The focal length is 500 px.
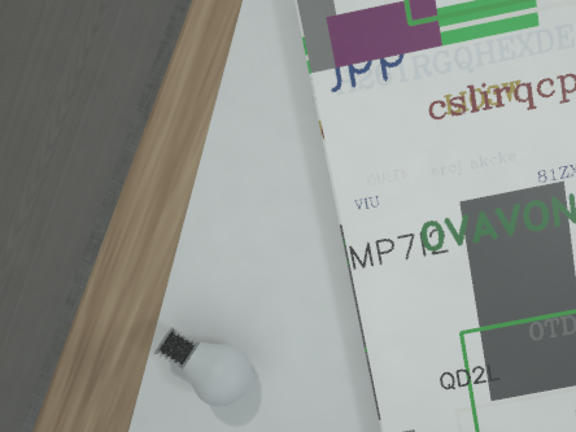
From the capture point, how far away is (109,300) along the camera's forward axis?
24.1 cm

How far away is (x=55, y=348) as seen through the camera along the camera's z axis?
4.115 feet

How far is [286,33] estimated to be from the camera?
8.39 inches

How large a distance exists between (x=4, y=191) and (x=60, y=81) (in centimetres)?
18.6

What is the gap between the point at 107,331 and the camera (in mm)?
243

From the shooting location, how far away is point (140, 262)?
0.776ft

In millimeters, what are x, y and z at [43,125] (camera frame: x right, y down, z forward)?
(-376, -141, 819)

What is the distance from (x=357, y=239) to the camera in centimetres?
21.3

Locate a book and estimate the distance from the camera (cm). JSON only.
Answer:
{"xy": [532, 206], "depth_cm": 20.4}

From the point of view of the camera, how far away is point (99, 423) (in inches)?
9.90

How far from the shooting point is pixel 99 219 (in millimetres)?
1193

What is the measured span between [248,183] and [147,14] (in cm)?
89.3

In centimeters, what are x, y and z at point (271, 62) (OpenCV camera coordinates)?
(-0.6, -6.5, 21.5)

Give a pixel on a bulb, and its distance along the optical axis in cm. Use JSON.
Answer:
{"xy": [210, 369], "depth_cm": 21.5}
